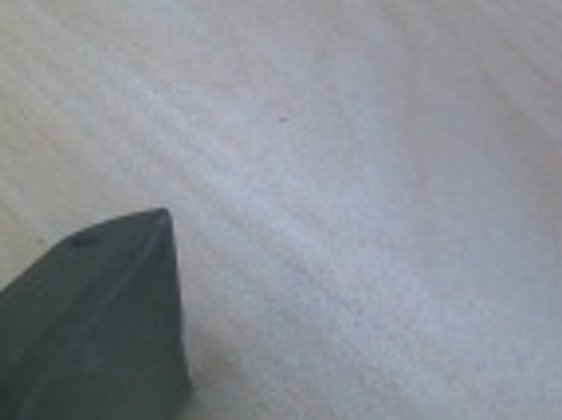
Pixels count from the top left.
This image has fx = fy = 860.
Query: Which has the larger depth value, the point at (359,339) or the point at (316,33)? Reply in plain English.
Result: Of the two, the point at (359,339) and the point at (316,33), the farther is the point at (316,33).
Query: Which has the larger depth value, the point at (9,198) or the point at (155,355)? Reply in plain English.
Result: Of the two, the point at (9,198) and the point at (155,355), the farther is the point at (9,198).
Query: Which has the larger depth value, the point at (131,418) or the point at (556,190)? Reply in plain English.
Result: Of the two, the point at (131,418) and the point at (556,190), the farther is the point at (556,190).
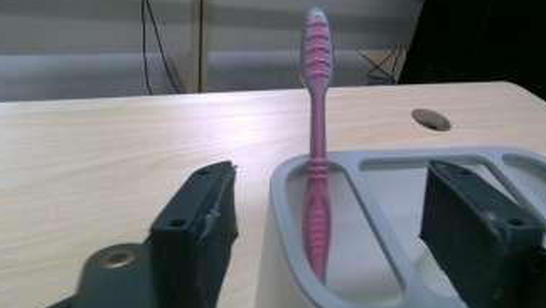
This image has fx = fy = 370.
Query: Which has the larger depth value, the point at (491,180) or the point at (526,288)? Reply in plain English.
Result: Of the two, the point at (491,180) and the point at (526,288), the farther is the point at (491,180).
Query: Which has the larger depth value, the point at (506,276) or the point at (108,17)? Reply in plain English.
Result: Of the two, the point at (506,276) and the point at (108,17), the farther is the point at (108,17).
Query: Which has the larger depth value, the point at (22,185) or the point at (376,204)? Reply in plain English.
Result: Of the two, the point at (22,185) and the point at (376,204), the farther is the point at (22,185).
